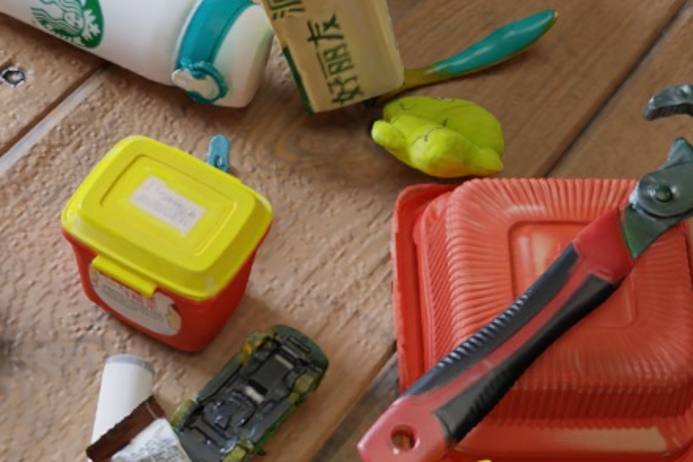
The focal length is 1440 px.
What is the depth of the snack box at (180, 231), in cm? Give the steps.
Edge pixels: (67, 201), (246, 290)
True span across the line of sight: about 10.2 cm
Span in pixels = sqrt((246 - 67)^2 + (290 - 201)^2) = 200 px
Distance = focal length * true span / span in pixels = 1440 * 10.2 / 200 = 73.4 cm
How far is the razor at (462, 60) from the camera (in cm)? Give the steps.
Edge pixels: (379, 100), (557, 16)
True span across the line of sight: about 11.6 cm
Span in pixels = sqrt((557 - 379)^2 + (100 - 16)^2) = 197 px
Distance = focal length * true span / span in pixels = 1440 * 11.6 / 197 = 84.8 cm
